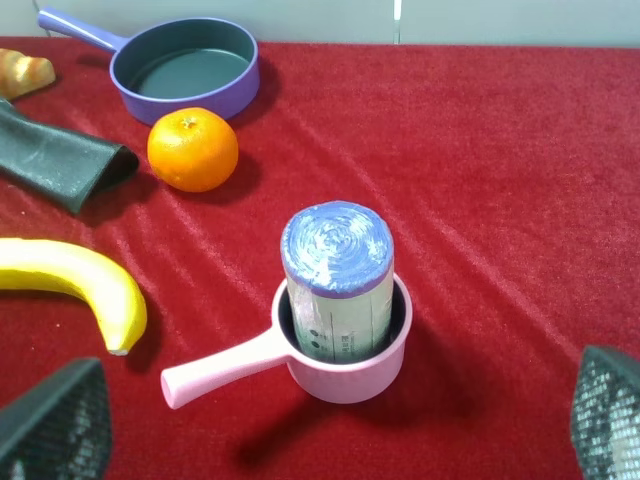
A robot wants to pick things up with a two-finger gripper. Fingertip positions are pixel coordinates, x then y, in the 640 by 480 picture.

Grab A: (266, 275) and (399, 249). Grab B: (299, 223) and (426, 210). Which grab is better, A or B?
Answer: A

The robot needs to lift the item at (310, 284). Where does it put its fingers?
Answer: [[270, 283], [399, 256]]

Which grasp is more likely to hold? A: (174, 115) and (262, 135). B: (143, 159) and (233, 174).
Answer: B

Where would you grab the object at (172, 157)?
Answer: [[141, 169], [245, 143]]

